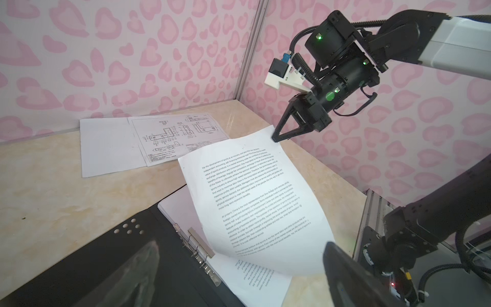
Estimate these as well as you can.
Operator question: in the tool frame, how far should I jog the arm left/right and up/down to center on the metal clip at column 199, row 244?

left by 73 millimeters and down by 201 millimeters

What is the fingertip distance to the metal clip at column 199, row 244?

266 millimeters

